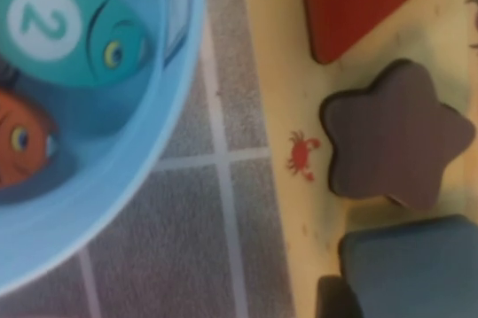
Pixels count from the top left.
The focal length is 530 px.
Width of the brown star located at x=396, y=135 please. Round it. roughly 3 centimetres
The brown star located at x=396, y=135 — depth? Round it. About 13 centimetres from the camera.
